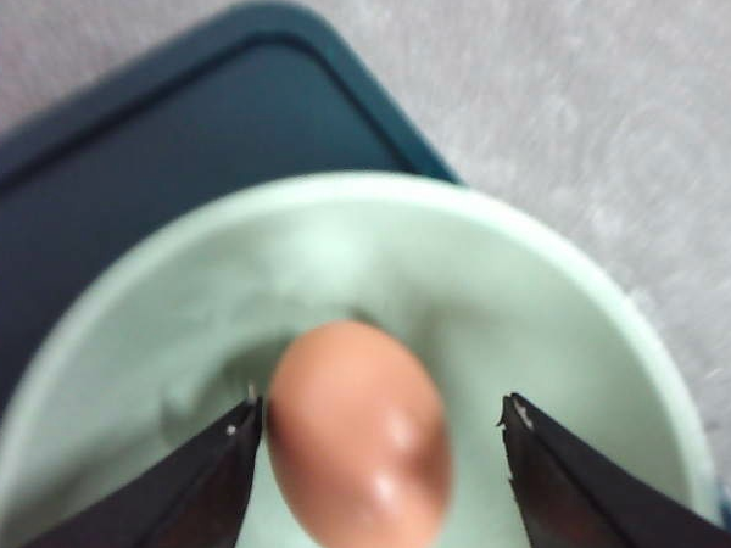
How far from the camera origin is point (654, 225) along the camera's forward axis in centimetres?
19.6

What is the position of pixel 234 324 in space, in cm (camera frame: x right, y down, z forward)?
(-3.2, 1.2, 13.7)

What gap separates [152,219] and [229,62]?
2.33 inches

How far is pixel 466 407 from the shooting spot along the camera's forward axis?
15.2cm

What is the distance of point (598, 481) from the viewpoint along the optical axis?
87 mm

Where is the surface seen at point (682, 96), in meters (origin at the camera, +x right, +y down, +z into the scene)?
(0.123, -0.069, 0.211)

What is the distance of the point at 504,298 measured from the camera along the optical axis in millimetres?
133

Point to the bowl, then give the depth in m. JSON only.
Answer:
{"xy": [531, 305], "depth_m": 0.129}

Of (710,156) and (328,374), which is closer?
(328,374)

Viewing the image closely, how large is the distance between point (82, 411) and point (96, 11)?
145 millimetres

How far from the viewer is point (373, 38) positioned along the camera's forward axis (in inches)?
7.94

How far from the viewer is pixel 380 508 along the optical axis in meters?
0.11

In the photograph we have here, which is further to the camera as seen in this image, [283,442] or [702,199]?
[702,199]

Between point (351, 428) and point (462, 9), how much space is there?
0.552 ft

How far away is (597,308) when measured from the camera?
4.64 inches

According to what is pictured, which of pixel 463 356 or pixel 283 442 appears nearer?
pixel 283 442

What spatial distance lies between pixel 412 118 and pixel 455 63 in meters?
0.03

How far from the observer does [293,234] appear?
0.414ft

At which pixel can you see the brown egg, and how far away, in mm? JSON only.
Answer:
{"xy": [361, 437], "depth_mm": 112}
